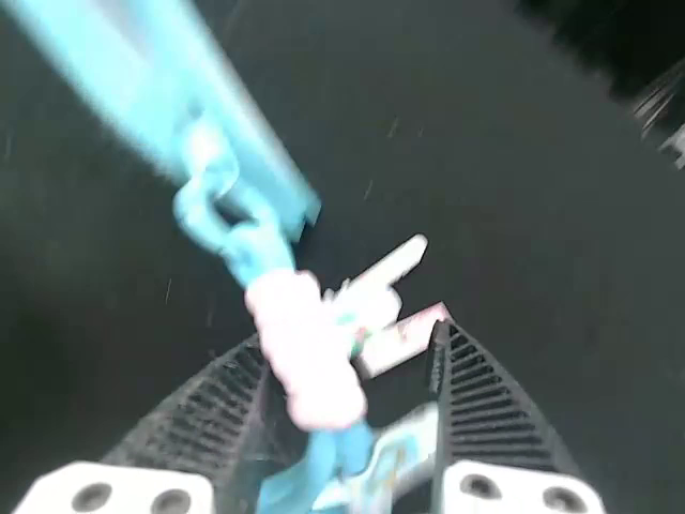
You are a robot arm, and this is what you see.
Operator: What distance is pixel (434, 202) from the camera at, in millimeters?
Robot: I'd say 331 mm.
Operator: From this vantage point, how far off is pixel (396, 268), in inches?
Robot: I'd estimate 12.2 in.
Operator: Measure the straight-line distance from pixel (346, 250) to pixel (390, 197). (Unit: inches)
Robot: Best guess: 2.0 in.
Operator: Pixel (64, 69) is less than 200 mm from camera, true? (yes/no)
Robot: no
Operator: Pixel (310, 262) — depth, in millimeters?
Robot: Roughly 298 mm.
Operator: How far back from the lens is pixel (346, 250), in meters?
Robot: 0.306 m.
